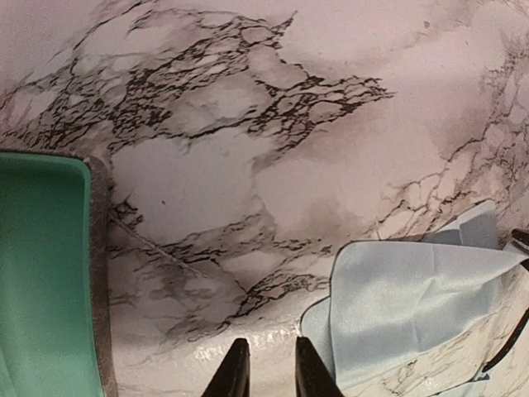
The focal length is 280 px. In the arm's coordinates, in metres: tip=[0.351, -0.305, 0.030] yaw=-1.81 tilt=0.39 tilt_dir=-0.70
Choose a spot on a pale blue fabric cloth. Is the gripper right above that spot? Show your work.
Pale blue fabric cloth: at (402, 298)
Where the gripper would land: (263, 322)
Gap right in the picture ≈ 0.069 m
Gap up in the picture ≈ 0.003 m
Picture right, in the arm's axes = (cos(yaw), sin(yaw)) = (cos(-1.81), sin(-1.81)) = (-0.237, -0.972)
Picture up, in the arm's axes = (-sin(yaw), cos(yaw)) = (0.972, -0.237)
Move = gap right · picture right + gap up · picture up = 0.069 · (-0.237, -0.972) + 0.003 · (0.972, -0.237) = (-0.013, -0.068) m
Target = tip + move = (0.351, -0.305) + (-0.013, -0.068) = (0.338, -0.373) m
Length of the move = √((-0.013)² + (-0.068)²) = 0.069 m
Lined up (within 0.02 m)? 0.069 ≥ 0.02, so no
